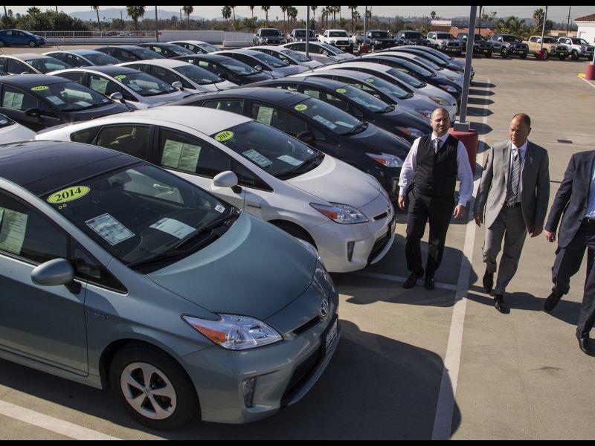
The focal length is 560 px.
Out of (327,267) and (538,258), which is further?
(538,258)

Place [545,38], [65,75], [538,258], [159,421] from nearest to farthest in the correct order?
[159,421] < [538,258] < [65,75] < [545,38]

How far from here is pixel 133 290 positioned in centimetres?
344

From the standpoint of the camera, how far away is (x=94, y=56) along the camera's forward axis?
1579 cm

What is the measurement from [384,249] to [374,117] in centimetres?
411

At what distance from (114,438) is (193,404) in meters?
0.62

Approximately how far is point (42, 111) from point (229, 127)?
15.1ft

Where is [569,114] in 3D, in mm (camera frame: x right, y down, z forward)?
(8018, -3214, 16500)

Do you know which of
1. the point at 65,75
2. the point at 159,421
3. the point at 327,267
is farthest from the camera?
the point at 65,75

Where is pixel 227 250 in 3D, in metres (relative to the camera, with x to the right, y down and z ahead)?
(-0.49, 0.20, 3.97)

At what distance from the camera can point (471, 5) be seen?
340 inches

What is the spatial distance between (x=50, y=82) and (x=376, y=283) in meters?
7.18

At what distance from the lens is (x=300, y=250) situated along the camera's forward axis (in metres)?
4.36

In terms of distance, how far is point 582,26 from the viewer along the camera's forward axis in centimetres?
6147

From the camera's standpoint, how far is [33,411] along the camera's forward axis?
3.80 metres

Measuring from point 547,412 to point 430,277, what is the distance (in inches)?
78.4

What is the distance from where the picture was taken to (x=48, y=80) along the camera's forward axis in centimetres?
981

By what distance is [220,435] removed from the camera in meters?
3.63

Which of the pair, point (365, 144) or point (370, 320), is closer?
point (370, 320)

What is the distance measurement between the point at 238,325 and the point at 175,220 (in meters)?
1.16

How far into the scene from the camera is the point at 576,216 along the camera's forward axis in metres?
4.69

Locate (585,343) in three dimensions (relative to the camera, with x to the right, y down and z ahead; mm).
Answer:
(2369, 993, 4598)

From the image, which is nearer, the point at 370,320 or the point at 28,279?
the point at 28,279
